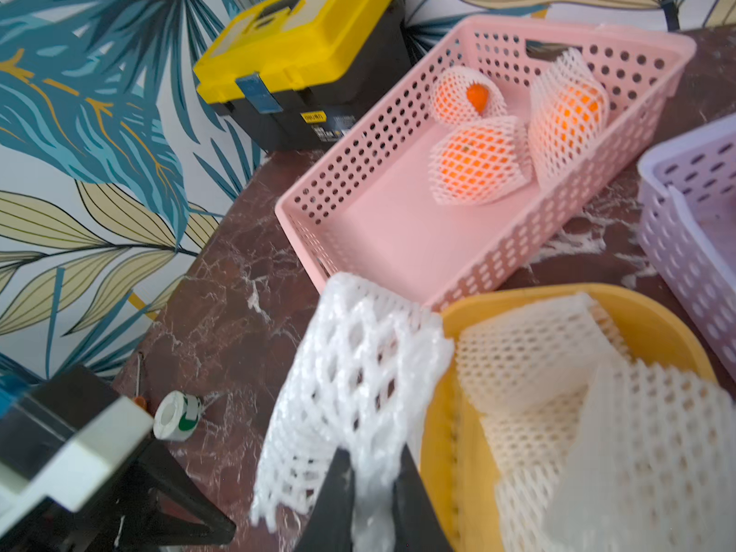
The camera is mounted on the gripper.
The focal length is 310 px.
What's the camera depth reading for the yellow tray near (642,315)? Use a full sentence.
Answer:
Along the camera's viewing axis, the yellow tray near (642,315) is 19 centimeters out.
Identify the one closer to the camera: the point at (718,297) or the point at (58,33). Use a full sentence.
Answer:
Looking at the point at (718,297) and the point at (58,33), what sits nearer the lens is the point at (718,297).
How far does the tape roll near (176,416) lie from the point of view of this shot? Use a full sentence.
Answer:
The image puts the tape roll near (176,416) at a depth of 40 centimeters.
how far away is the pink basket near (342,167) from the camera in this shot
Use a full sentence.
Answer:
The range from the camera to the pink basket near (342,167) is 41 centimeters.
